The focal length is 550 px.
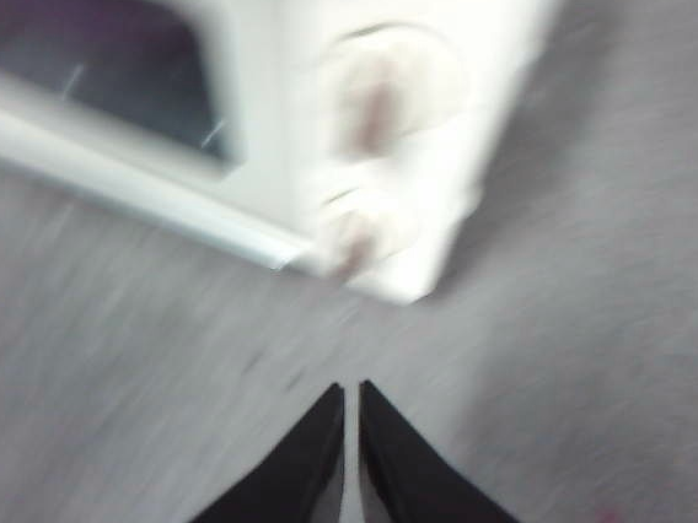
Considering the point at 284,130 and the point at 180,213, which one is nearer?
the point at 284,130

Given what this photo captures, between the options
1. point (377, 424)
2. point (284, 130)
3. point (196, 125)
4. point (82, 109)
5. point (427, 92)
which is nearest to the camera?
point (377, 424)

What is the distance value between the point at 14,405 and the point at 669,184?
0.40 m

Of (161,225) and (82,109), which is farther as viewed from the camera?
(161,225)

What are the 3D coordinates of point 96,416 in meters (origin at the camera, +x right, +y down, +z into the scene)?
(-0.122, 0.075, 0.268)

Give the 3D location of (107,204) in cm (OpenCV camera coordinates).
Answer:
(-14.4, -3.4, 33.3)

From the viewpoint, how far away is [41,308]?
297mm

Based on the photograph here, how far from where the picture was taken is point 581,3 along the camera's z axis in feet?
1.49

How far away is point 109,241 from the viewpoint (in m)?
0.32

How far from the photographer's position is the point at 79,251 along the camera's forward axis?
0.32 meters

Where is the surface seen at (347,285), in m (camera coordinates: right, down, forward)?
(-0.001, 0.013, 0.310)

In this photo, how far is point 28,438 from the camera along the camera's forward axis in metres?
0.26

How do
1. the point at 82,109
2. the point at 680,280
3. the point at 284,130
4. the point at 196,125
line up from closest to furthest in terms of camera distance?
the point at 284,130, the point at 196,125, the point at 82,109, the point at 680,280

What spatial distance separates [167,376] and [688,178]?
1.113 feet

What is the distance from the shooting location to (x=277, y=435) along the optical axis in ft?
0.87

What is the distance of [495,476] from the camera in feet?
0.85

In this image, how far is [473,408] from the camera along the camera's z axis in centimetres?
27.5

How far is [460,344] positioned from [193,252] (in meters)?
0.16

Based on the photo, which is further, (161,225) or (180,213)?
(161,225)

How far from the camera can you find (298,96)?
188 mm

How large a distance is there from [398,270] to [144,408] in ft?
0.46

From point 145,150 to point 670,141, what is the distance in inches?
13.14

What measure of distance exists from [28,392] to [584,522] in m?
0.27
